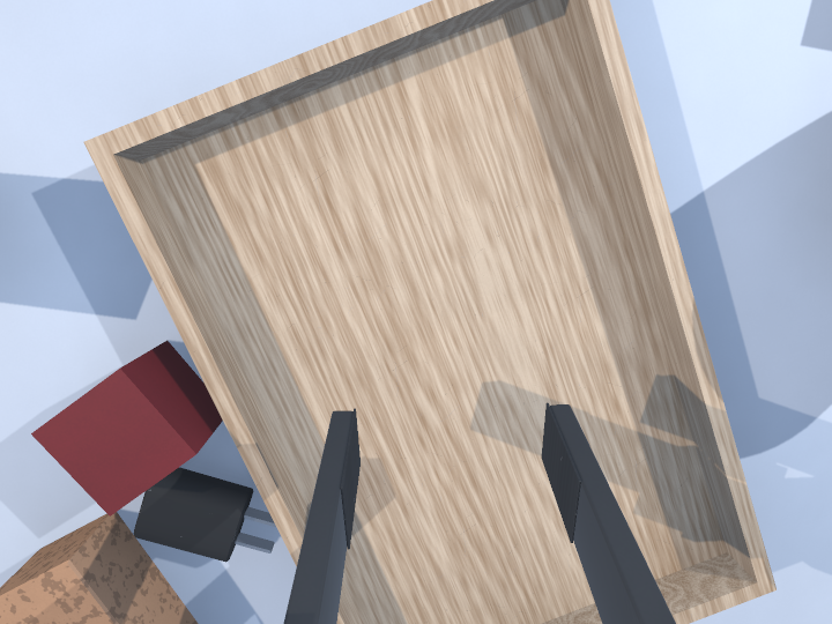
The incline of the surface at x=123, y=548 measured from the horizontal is 90°.
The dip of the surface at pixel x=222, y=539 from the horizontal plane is 0°.
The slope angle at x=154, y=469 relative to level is 0°.
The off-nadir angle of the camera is 11°.
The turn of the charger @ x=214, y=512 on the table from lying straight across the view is 20°.
